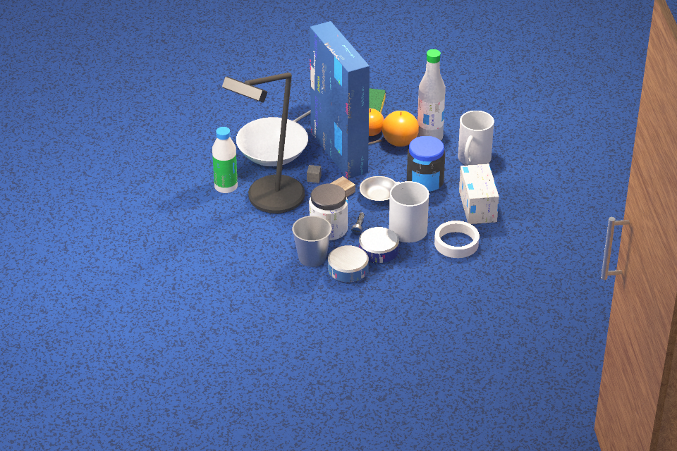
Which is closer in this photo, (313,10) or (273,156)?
(273,156)

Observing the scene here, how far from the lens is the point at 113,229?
3.71 metres

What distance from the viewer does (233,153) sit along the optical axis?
12.277ft

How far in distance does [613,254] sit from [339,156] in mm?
650

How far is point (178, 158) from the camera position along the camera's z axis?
389.2cm

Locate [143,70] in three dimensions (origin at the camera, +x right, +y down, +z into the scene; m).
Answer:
(-0.471, -0.374, 4.155)

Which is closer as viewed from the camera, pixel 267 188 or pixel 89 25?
pixel 267 188

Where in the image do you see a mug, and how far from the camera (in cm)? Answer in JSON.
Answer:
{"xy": [475, 138], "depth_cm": 381.7}

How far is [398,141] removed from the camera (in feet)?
12.75

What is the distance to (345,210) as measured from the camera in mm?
3641

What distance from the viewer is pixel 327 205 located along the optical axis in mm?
3611

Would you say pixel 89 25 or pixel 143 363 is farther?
pixel 89 25

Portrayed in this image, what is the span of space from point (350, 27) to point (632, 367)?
5.313 ft

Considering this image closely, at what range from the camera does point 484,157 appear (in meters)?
3.86

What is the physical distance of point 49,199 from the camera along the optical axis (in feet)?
12.41

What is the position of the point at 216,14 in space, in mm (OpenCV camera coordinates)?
(-309, -534, 4343)

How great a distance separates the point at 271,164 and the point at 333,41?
31.4 centimetres

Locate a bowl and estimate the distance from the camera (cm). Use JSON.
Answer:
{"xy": [376, 188], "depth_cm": 380.5}

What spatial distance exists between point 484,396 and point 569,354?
0.687ft
